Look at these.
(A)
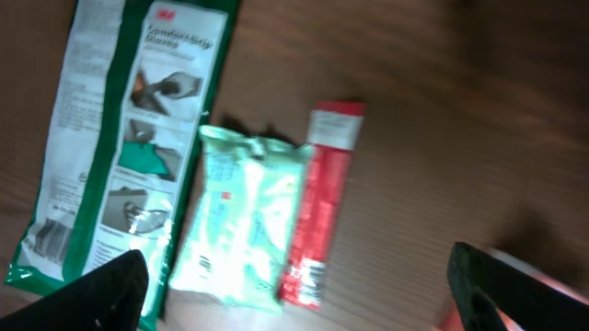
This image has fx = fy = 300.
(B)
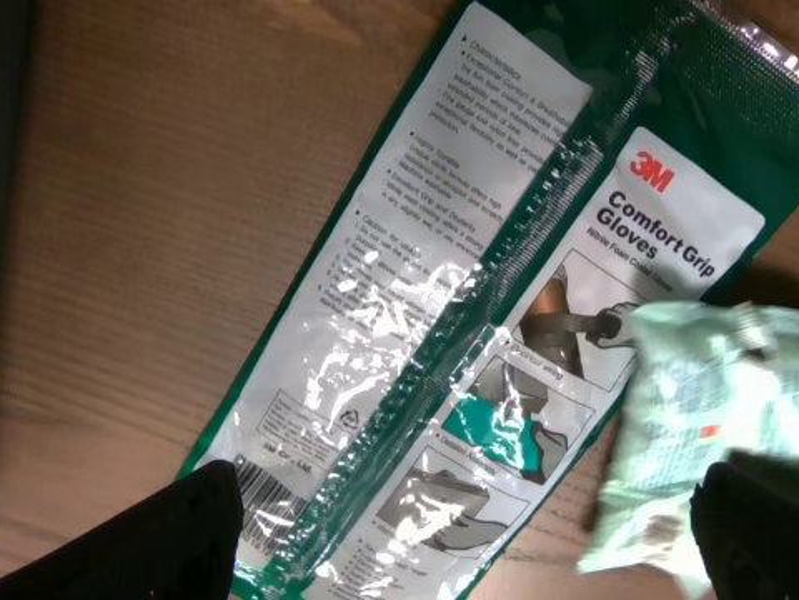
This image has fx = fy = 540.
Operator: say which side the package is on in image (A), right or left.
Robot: left
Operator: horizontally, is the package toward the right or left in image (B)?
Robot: right
